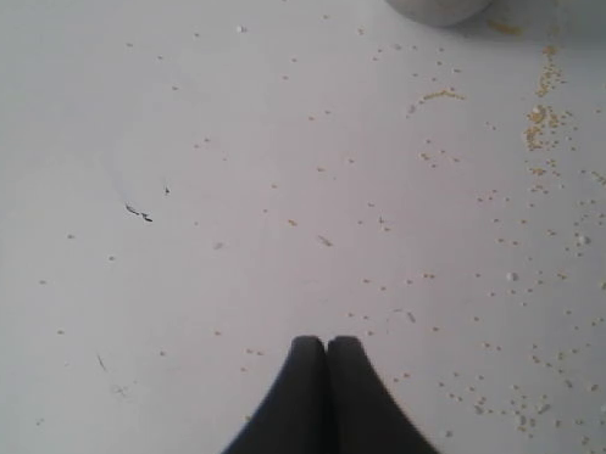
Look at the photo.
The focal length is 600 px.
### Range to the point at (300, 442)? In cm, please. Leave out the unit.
7.9

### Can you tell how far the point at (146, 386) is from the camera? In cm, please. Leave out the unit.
27.4

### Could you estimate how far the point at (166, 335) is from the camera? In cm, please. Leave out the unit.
27.8

